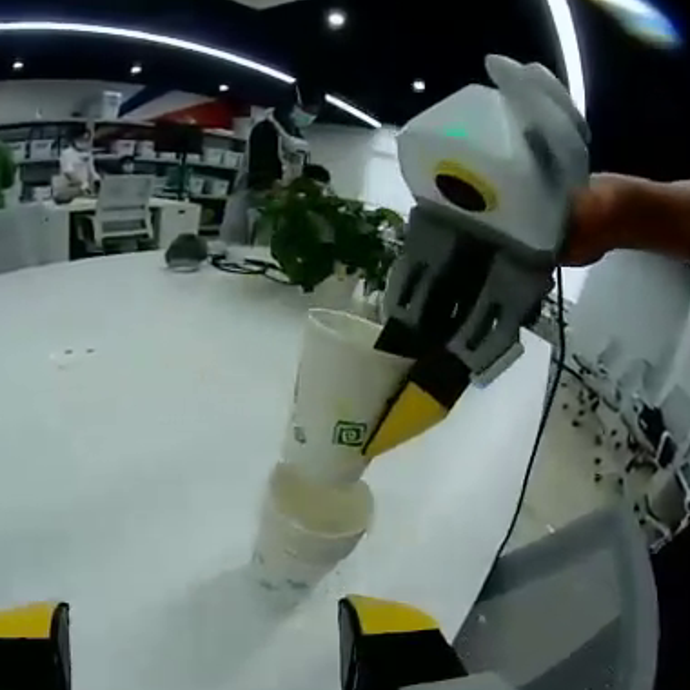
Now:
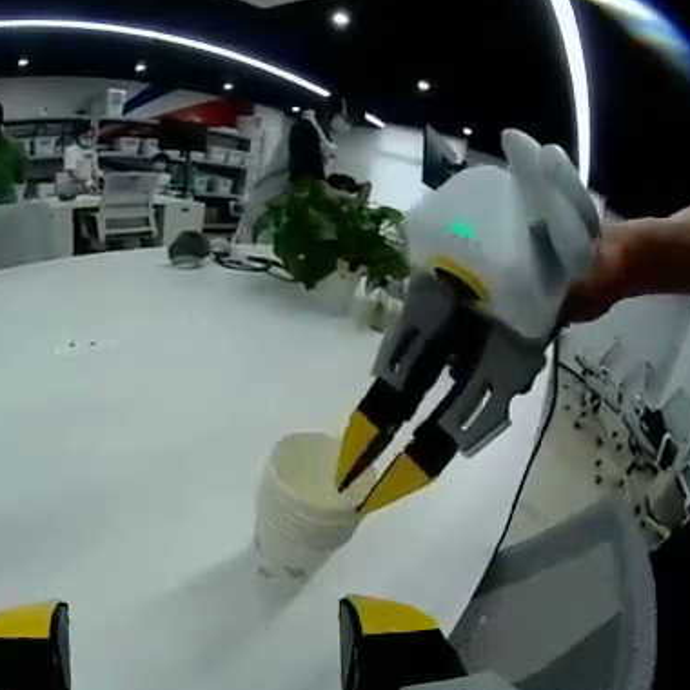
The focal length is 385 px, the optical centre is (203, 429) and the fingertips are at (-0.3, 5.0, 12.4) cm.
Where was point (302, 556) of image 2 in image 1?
[303, 569]
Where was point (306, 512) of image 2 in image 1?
[307, 526]
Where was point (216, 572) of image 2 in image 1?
[216, 583]
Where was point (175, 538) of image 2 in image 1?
[174, 548]
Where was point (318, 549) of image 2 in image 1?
[319, 562]
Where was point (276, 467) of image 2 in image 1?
[276, 480]
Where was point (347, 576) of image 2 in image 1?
[348, 584]
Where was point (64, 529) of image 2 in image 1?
[63, 537]
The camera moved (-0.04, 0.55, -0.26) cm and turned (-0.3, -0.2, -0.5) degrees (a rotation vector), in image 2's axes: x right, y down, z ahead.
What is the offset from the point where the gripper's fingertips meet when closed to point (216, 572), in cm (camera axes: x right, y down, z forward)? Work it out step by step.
In image 1: (216, 583)
Lens distortion: small
Without the rotation = (216, 583) rotated by (0.3, 0.2, 0.5) degrees = (216, 581)
Disparity in y = 581 - 572 = 9 px, too small to triangulate
Estimated depth: about 30.4 cm
Right of the camera: about 1.1 cm
Down from the camera: about 11.9 cm
Offset = (right, down, depth) - fingertips = (1.1, 11.9, 30.4) - (-0.3, 5.0, 12.4) = (1.4, 6.9, 18.0) cm
Between the fingers? no
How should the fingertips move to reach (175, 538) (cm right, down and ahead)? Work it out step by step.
In image 1: (174, 548)
Lens distortion: small
Without the rotation = (174, 548) rotated by (0.3, 0.2, 0.5) degrees = (174, 546)
Disparity in y = 546 - 538 = 8 px, too small to triangulate
Estimated depth: about 32.8 cm
Right of the camera: about -2.5 cm
Down from the camera: about 9.6 cm
Offset = (right, down, depth) - fingertips = (-2.5, 9.6, 32.8) - (-0.3, 5.0, 12.4) = (-2.2, 4.6, 20.4) cm
Between the fingers? no
